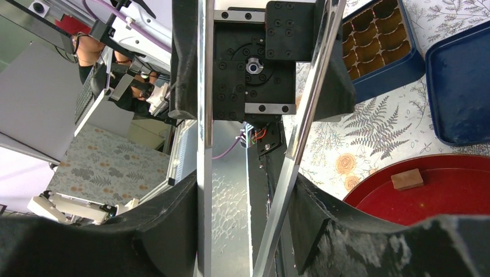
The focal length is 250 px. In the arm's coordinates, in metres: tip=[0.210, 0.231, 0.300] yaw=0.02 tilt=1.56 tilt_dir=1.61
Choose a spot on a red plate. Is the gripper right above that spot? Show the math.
Red plate: pixel (455, 191)
Going straight down, the gripper lands at: (413, 258)
Offset right in the image ≈ 0.072 m
Offset up in the image ≈ 0.064 m
Image right, in the arm's axes = (cos(yaw), sin(yaw)) = (cos(0.02), sin(0.02)) = (1.000, 0.020)
Image up, in the arm's axes = (-sin(yaw), cos(yaw)) = (-0.020, 1.000)
Move = offset right × image right + offset up × image up = 0.072 × (1.000, 0.020) + 0.064 × (-0.020, 1.000) = (0.071, 0.065) m
Target = tip + move = (0.210, 0.231) + (0.071, 0.065) = (0.281, 0.296) m
Length of the move = √(0.071² + 0.065²) = 0.096 m
Lined up (within 0.02 m)? 0.096 ≥ 0.02, so no
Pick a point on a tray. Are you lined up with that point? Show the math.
Tray: pixel (458, 56)
Going straight down, the gripper lands at: (413, 258)
Offset right in the image ≈ 0.163 m
Offset up in the image ≈ 0.257 m
Image right, in the arm's axes = (cos(yaw), sin(yaw)) = (cos(0.02), sin(0.02)) = (1.000, 0.020)
Image up, in the arm's axes = (-sin(yaw), cos(yaw)) = (-0.020, 1.000)
Move = offset right × image right + offset up × image up = 0.163 × (1.000, 0.020) + 0.257 × (-0.020, 1.000) = (0.158, 0.260) m
Target = tip + move = (0.210, 0.231) + (0.158, 0.260) = (0.368, 0.491) m
Length of the move = √(0.158² + 0.260²) = 0.304 m
Lined up (within 0.02 m)? 0.304 ≥ 0.02, so no
